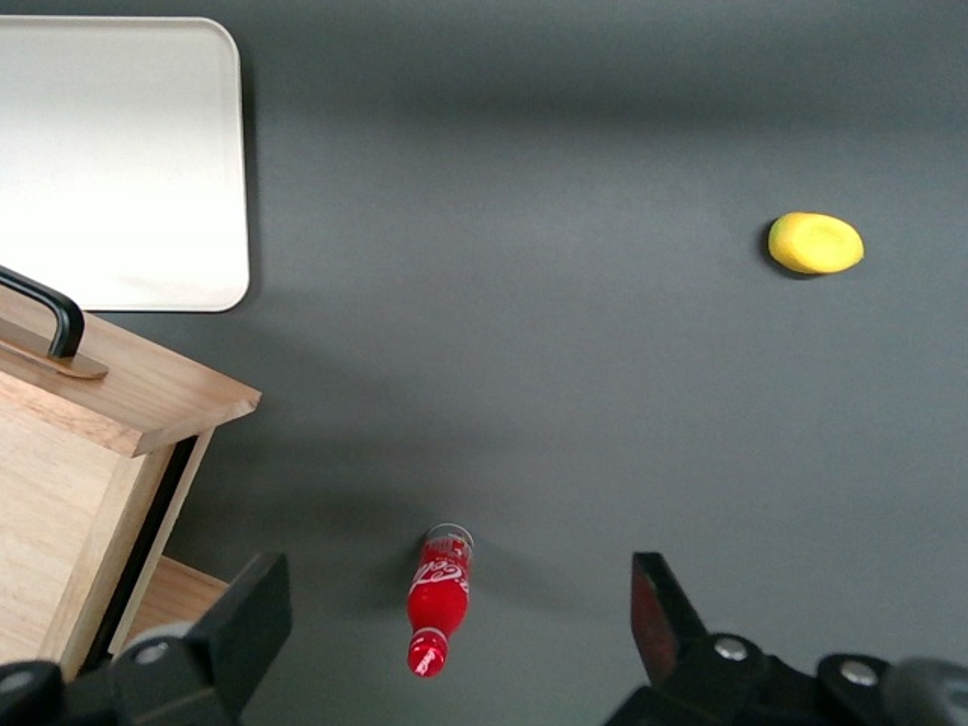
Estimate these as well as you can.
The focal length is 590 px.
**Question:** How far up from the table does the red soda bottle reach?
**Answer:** It's 0.191 metres tall.

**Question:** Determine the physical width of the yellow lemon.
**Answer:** Close to 0.053 metres.

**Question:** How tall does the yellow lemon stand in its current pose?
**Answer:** It stands 0.042 metres high.

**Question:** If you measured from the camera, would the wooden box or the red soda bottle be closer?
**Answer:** The wooden box sits closer.

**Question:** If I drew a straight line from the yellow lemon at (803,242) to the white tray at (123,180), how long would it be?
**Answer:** Close to 0.647 metres.

